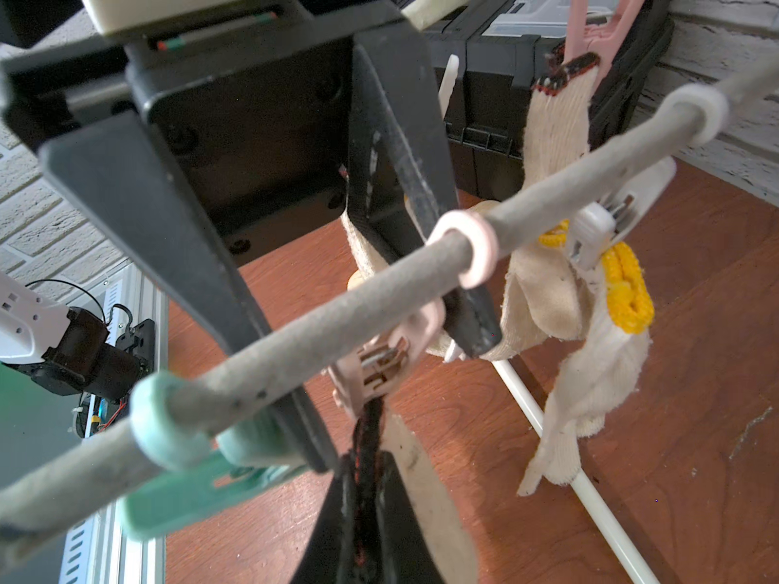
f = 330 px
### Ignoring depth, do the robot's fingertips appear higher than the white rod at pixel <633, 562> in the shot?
Yes.

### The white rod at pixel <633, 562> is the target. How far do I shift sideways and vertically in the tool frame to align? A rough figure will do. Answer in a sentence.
Move 176 millimeters to the right and 163 millimeters down.

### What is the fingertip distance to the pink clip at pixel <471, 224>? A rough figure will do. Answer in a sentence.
That's about 71 millimeters.

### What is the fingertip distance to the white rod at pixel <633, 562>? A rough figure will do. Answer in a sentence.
That's about 247 millimeters.

